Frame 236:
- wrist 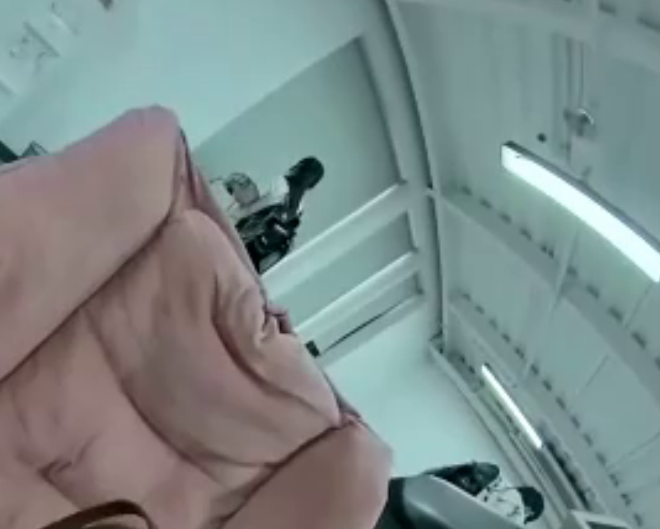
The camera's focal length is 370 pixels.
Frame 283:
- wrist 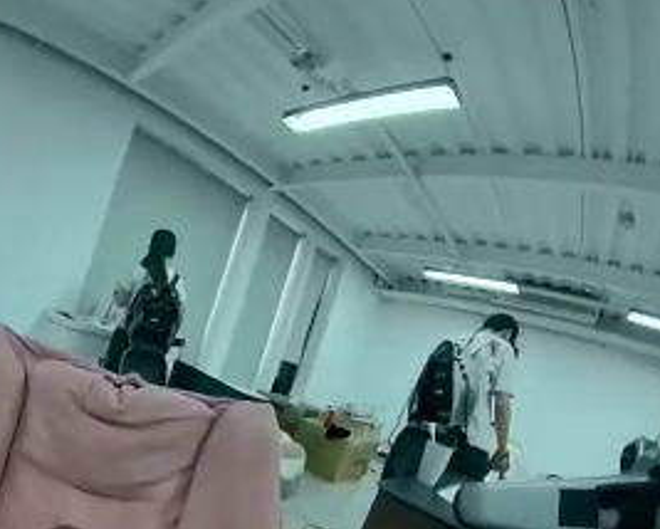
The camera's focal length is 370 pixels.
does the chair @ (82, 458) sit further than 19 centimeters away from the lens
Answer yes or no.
yes
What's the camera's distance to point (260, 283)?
roughly 423.1 centimeters
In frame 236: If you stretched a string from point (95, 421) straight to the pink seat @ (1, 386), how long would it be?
roughly 11.1 centimeters
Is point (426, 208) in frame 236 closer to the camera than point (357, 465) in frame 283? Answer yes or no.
no
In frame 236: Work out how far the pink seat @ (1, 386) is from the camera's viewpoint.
roughly 24.7 centimeters
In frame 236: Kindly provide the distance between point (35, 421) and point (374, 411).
roughly 556.9 centimeters
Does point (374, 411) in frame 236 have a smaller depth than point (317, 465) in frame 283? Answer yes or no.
no
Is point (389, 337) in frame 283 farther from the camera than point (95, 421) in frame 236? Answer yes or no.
yes
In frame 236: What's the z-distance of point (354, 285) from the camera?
roughly 442.9 centimeters
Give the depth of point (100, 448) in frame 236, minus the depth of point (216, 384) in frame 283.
-269.5 centimeters
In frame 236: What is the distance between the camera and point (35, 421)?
roughly 26.5 centimeters
